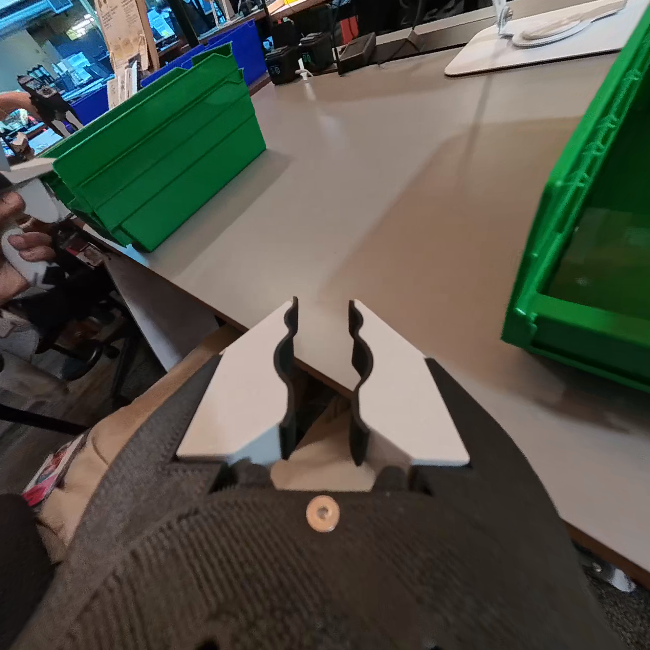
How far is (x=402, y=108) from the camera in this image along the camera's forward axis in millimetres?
390

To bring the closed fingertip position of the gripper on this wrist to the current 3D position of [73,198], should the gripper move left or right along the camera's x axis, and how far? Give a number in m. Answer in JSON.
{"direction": "left", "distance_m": 0.340}

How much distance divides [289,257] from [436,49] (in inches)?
20.08

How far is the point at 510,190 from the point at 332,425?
0.864 feet

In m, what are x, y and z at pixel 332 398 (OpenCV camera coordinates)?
(0.008, 0.076, 0.283)

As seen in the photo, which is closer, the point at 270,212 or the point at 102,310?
the point at 270,212

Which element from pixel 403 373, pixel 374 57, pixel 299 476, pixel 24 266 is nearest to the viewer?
pixel 403 373

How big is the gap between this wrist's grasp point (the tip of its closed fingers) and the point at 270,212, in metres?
0.239

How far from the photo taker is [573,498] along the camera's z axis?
0.120 m

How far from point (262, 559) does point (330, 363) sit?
0.501 ft

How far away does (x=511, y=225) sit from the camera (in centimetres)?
21.3

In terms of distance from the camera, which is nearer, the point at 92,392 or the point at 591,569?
the point at 591,569

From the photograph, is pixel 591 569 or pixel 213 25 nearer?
pixel 591 569

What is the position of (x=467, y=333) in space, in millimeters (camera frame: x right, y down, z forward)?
(92, 5, 177)

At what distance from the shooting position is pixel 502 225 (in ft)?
0.708

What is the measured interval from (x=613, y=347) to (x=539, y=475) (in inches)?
2.60

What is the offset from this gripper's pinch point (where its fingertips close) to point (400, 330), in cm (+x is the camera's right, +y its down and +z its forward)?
(5.4, 1.8, 4.1)

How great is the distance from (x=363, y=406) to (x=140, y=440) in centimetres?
5.7

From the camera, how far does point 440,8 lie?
5.306 ft

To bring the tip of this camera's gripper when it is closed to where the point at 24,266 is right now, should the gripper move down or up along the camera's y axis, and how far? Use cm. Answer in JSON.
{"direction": "up", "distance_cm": 5.7}

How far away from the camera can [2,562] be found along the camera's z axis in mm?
192

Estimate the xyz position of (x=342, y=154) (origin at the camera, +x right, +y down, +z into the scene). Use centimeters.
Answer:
(2.4, -23.0, 36.8)

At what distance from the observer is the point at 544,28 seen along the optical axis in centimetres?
35.9

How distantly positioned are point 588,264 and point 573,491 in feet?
0.455

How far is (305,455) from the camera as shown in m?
0.249

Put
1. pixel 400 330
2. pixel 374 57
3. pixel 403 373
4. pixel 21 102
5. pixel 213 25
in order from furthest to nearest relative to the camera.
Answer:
pixel 213 25, pixel 21 102, pixel 374 57, pixel 400 330, pixel 403 373

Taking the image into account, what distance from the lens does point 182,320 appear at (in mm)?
841
